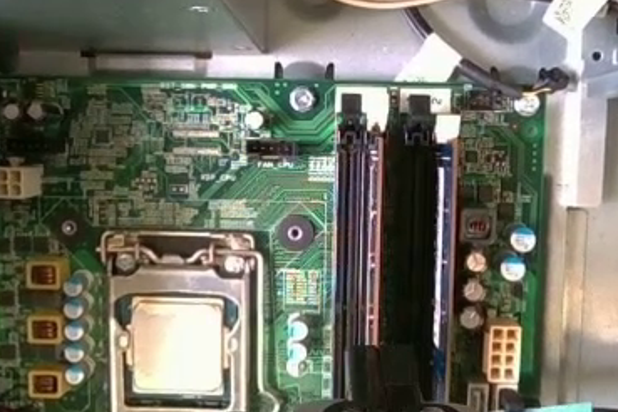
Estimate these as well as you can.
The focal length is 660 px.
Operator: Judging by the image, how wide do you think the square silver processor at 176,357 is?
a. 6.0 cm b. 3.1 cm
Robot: b
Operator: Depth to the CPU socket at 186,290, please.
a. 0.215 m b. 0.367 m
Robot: a
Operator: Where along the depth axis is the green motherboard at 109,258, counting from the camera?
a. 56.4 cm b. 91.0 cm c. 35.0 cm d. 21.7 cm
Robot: d
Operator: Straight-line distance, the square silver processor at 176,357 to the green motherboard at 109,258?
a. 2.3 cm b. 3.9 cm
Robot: b
